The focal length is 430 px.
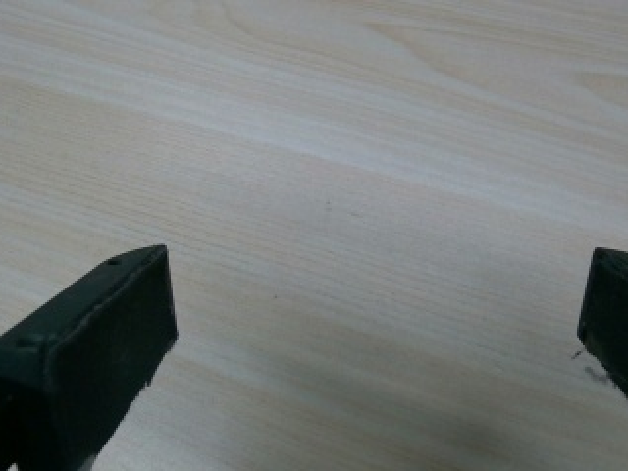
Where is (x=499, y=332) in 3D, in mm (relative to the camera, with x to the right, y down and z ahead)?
(57, 30, 127)

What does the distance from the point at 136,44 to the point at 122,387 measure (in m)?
0.167

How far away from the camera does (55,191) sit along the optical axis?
166 mm

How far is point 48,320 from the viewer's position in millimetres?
65

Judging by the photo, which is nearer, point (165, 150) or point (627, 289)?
point (627, 289)

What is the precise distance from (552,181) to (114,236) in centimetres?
15.6

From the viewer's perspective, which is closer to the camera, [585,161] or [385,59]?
[585,161]

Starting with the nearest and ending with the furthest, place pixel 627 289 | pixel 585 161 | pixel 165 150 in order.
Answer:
pixel 627 289, pixel 585 161, pixel 165 150

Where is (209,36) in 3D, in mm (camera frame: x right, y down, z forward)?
(-46, -87, 189)

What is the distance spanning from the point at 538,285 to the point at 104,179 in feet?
0.520

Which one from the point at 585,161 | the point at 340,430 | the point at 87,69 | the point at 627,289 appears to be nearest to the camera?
the point at 627,289

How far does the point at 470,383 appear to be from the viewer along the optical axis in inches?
4.84

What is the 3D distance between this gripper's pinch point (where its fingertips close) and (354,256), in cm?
3.1

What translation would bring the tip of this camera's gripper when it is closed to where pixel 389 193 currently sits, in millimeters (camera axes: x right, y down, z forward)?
(11, -21, 38)

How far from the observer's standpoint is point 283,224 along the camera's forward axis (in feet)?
0.491

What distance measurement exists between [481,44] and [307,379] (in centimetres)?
14.8

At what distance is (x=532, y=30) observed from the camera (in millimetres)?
171

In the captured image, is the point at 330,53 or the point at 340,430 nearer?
the point at 340,430

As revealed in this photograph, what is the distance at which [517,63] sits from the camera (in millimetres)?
165

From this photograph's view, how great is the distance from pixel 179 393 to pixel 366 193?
0.089 metres

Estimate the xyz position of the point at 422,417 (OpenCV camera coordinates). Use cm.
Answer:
(3.2, 5.2, 12.1)

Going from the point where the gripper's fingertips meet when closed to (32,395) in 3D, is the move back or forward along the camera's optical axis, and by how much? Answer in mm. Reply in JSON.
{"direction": "back", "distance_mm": 52}

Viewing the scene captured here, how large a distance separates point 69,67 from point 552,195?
203mm

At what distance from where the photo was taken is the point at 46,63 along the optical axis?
0.193 metres

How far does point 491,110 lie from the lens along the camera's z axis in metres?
0.158

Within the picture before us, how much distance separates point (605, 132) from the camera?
14.9cm

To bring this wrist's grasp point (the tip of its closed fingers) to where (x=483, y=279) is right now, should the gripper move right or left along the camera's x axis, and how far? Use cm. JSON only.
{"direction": "right", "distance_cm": 3.9}
